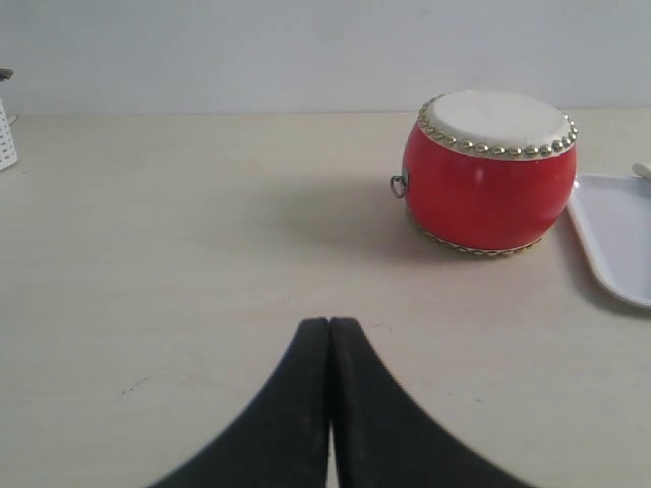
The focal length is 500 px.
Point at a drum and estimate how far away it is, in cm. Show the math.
Position in the image: (488, 170)
Edge pixels: (408, 138), (566, 202)
Apparent span = √((566 − 408)² + (202 − 138)²) = 170 px
Real span ≈ 13.3 cm
Depth = focal length × real span ÷ apparent span = 500 × 13.3 ÷ 170 = 39.1 cm
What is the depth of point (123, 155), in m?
0.556
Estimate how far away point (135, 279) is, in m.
0.391
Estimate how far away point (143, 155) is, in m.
0.557
